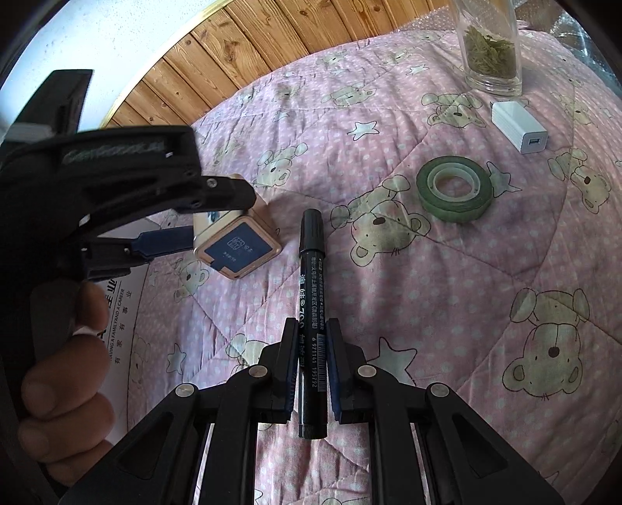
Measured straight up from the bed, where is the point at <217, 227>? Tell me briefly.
The point at <217, 227> is 4.4 centimeters above the bed.
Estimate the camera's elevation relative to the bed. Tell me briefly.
The camera is 12.1 centimeters above the bed.
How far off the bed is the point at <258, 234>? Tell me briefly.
Measured up from the bed, the point at <258, 234> is at 2.4 centimeters.
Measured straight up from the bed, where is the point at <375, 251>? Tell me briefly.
Measured up from the bed, the point at <375, 251> is at 0.0 centimeters.
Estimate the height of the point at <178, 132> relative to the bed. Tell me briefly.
Measured up from the bed, the point at <178, 132> is at 10.6 centimeters.
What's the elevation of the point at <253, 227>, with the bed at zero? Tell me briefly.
The point at <253, 227> is 3.0 centimeters above the bed.
